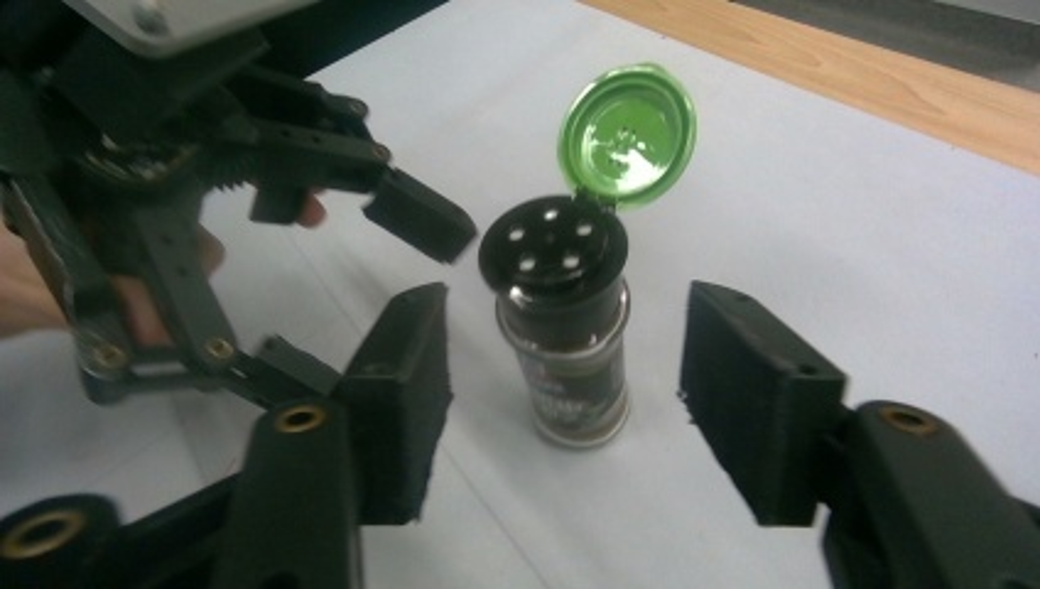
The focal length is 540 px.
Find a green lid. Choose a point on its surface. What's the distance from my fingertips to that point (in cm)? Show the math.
Where the fingertips would meet: at (561, 325), depth ≈ 11.2 cm
Green lid: at (629, 123), depth ≈ 15.7 cm
Ahead = object depth - fingertip depth = 15.7 - 11.2 = 4.5 cm
Right of the fingertips ≈ 2.4 cm
Down from the fingertips ≈ -5.7 cm
Straight-line distance = √(ahead² + right² + down²) = √(4.5² + 2.4² + (-5.7)²) = 7.6 cm
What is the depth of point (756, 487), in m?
0.078
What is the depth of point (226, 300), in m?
0.298
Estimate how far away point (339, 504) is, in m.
0.055
